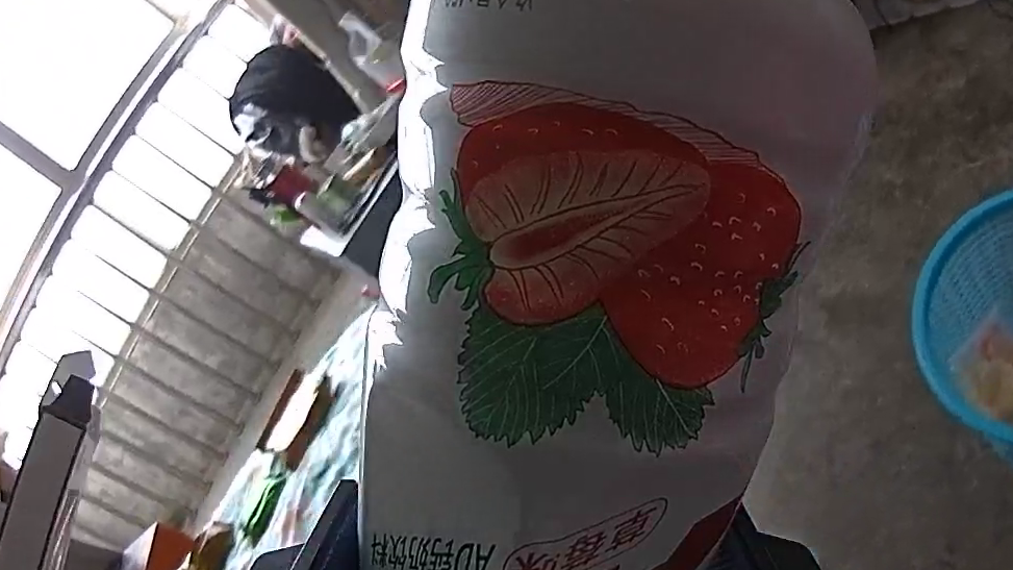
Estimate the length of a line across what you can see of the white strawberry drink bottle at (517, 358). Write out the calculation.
Real size ≈ 6.0 cm
Edges: (376, 313), (766, 438)
Size in pixels = √((766 - 376)² + (438 - 313)²) = 410 px
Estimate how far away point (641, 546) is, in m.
0.09
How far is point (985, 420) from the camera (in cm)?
40.5
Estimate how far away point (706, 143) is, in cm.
7.6
